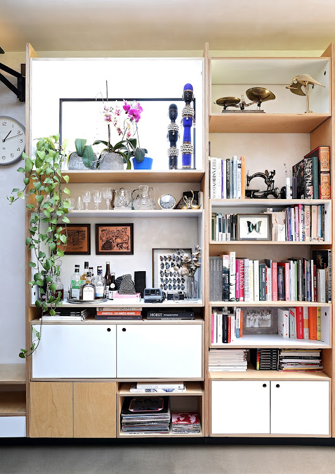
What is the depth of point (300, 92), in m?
2.414
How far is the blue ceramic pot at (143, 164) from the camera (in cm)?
244.5
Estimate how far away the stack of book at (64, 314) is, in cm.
238.5
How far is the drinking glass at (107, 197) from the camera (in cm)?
251.4
